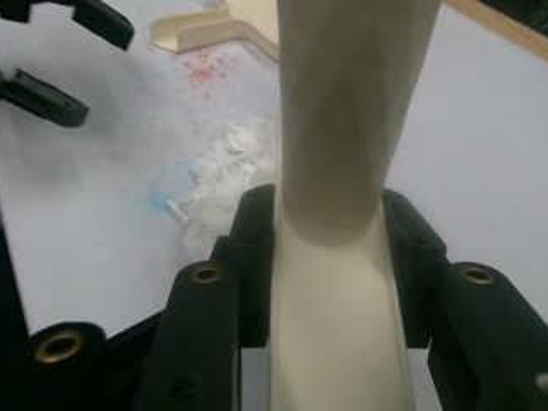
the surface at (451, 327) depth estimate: 0.070 metres
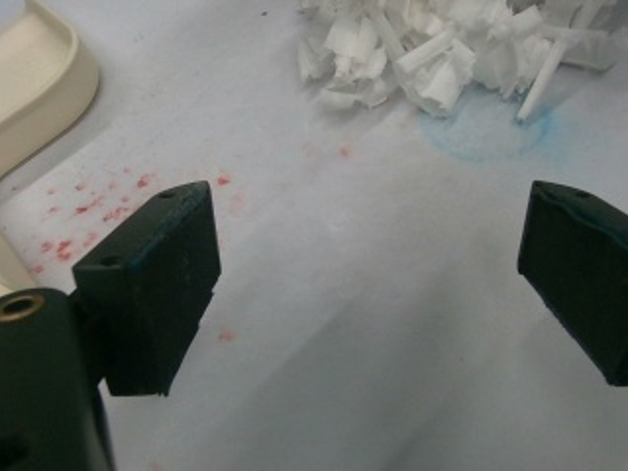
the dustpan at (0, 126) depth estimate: 0.168 metres
